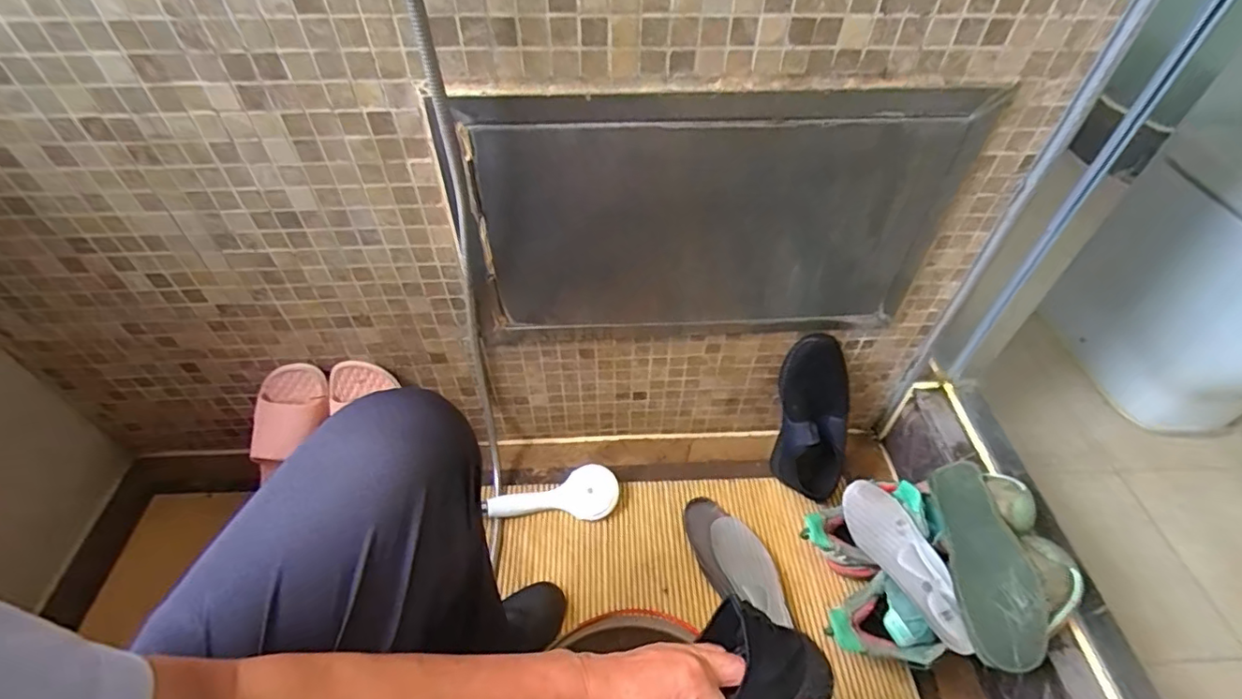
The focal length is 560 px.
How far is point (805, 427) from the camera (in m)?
0.811
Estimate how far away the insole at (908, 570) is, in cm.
71.1
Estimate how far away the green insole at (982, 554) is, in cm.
68.8
